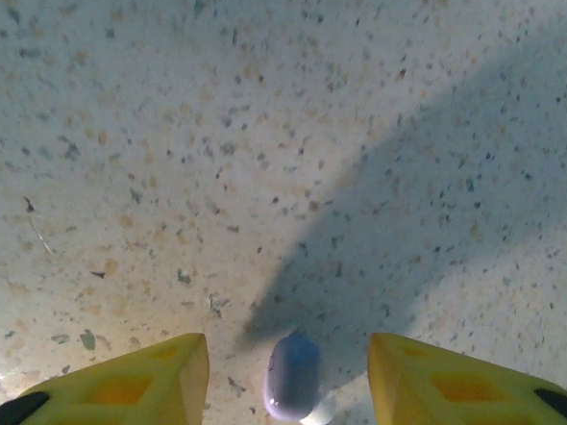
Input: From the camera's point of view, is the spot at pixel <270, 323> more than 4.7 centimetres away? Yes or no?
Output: Yes
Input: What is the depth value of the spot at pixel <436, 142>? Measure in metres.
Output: 0.122 metres
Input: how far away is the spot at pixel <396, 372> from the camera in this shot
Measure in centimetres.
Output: 7.3 centimetres
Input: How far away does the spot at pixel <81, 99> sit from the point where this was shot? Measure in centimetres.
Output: 8.6 centimetres
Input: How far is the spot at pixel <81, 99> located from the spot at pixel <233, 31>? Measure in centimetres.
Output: 4.1 centimetres
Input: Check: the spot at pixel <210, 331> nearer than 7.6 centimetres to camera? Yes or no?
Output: No
